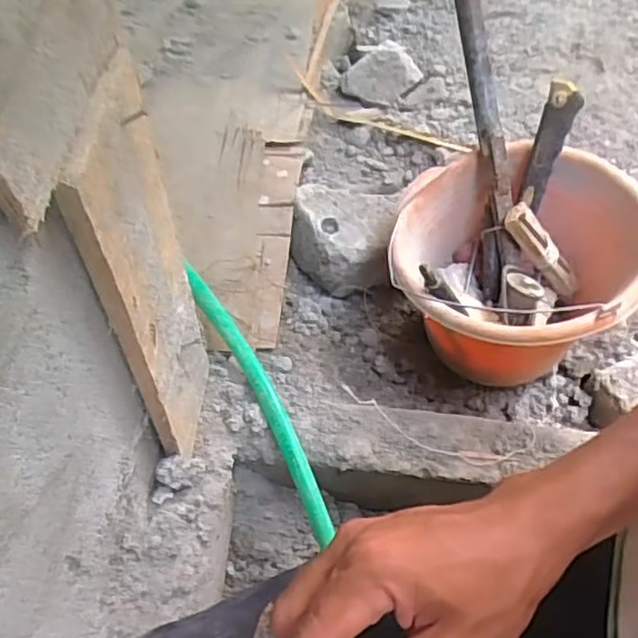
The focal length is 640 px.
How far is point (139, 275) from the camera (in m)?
0.45
